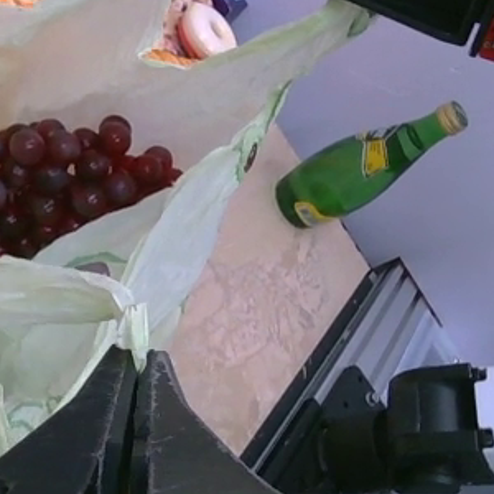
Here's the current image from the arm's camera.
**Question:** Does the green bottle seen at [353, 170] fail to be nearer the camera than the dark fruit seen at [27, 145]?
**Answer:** Yes

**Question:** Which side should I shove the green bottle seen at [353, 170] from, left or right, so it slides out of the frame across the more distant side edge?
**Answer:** Right

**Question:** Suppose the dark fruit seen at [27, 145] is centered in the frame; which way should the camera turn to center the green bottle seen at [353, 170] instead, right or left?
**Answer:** Right

